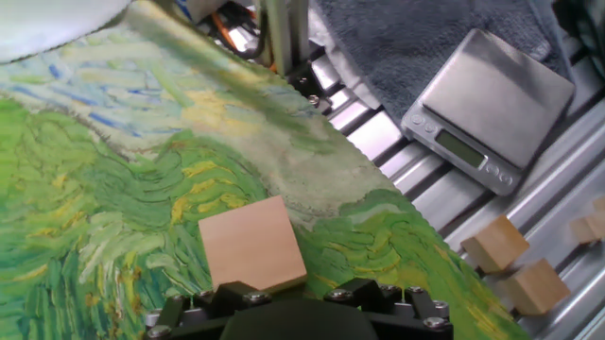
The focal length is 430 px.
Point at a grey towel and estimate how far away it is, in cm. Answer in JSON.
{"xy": [398, 36], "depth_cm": 39.3}
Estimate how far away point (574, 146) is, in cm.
37.9
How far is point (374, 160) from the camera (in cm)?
37.3
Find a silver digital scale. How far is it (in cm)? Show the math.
Pixel: (482, 116)
Opposite edges: (437, 75), (541, 143)
Apparent span = √((541 - 437)² + (143 - 75)²) = 124 px
Physical span ≈ 10.3 cm
Depth = focal length · physical span / apparent span = 430 · 10.3 / 124 = 35.7 cm
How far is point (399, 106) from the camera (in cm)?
38.4
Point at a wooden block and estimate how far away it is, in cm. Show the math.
Pixel: (250, 246)
Opposite edges: (209, 264), (295, 238)
Apparent span = √((295 - 209)² + (264 - 238)²) = 90 px
Physical span ≈ 5.9 cm
Depth = focal length · physical span / apparent span = 430 · 5.9 / 90 = 28.2 cm
